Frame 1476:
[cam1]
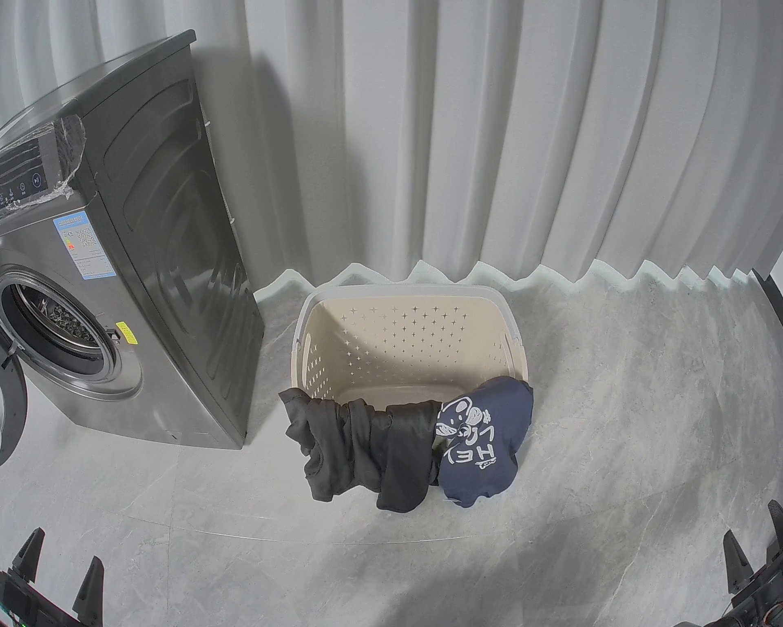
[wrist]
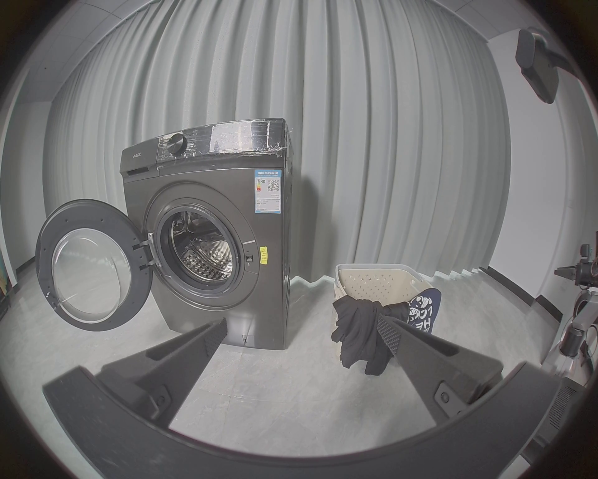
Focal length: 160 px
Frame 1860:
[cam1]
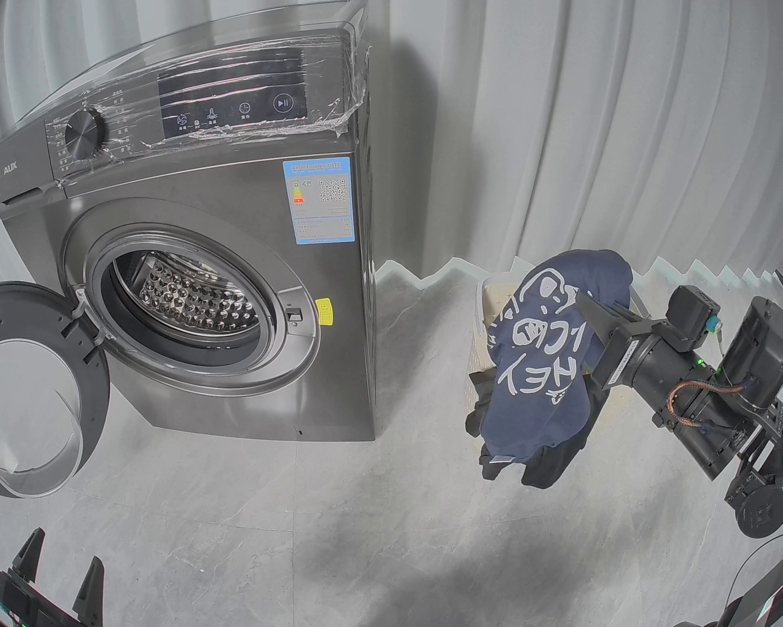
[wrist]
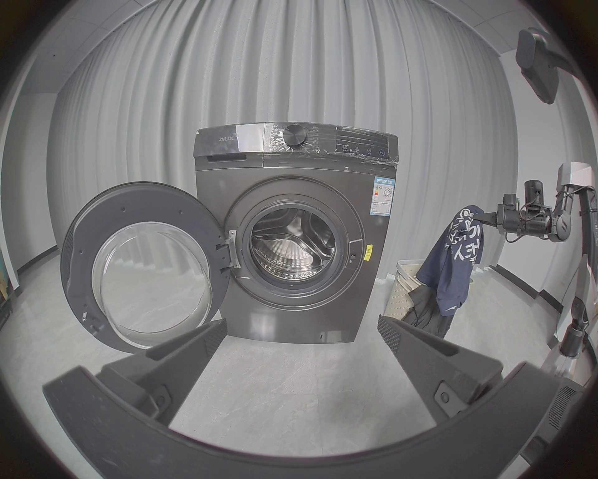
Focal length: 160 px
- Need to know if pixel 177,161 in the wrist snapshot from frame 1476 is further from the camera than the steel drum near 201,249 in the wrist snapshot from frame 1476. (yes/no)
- No.
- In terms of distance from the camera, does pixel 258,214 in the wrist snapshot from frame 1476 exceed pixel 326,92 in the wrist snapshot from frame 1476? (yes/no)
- No.
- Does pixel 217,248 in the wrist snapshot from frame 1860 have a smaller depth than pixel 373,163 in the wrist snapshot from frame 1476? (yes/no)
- Yes.
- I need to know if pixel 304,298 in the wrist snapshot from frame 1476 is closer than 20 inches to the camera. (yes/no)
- No.
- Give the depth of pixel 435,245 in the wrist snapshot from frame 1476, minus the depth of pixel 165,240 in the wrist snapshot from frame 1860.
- 30.1 inches.
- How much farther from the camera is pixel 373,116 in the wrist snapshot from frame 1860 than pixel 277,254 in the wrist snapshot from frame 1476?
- 12.6 inches.
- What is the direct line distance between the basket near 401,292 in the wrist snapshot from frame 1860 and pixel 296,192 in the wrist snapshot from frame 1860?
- Roughly 25.2 inches.
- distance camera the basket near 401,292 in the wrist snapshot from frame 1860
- Roughly 25.3 inches.
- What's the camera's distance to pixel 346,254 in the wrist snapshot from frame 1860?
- Roughly 19.8 inches.
